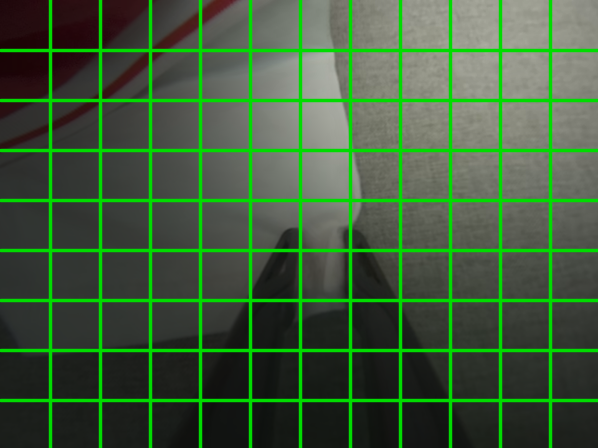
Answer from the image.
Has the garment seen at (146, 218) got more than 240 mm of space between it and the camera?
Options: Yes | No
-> No
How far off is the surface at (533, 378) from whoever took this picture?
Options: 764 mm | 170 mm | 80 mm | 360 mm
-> 80 mm
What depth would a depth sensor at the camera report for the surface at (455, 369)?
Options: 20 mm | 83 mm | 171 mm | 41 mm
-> 83 mm
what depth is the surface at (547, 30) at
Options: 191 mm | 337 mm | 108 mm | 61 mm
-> 108 mm
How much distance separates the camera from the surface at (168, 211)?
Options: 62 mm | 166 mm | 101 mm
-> 101 mm
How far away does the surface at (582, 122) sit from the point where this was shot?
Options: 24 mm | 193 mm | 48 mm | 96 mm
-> 96 mm
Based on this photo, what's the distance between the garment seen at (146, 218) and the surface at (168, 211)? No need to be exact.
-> 7 mm
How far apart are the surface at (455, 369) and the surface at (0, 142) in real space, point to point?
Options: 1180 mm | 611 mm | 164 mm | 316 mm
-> 164 mm
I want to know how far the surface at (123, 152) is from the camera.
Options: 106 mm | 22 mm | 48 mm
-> 106 mm
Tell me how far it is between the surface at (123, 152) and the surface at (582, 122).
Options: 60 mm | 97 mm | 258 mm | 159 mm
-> 159 mm
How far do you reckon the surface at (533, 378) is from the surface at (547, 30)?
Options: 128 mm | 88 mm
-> 128 mm
